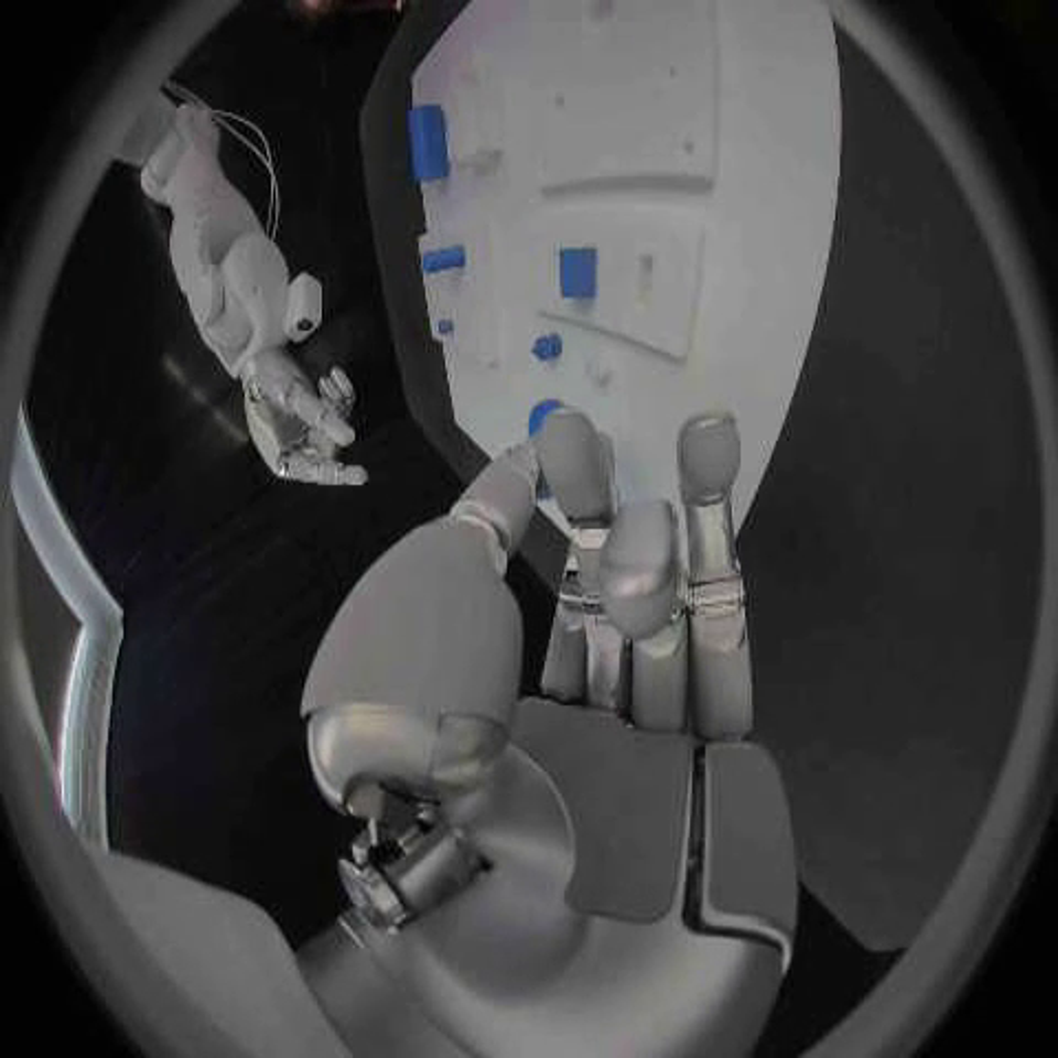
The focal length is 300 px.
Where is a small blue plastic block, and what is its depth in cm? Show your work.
Pixel: (578, 265)
Opposite edges: (578, 247), (578, 296)
Size in the image = 296 - 247 = 49 px
Real size ≈ 2.1 cm
Distance = focal length · real size / size in the image = 300 · 2.1 / 49 = 12.9 cm
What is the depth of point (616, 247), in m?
0.12
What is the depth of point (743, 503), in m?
0.13
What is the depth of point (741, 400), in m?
0.11
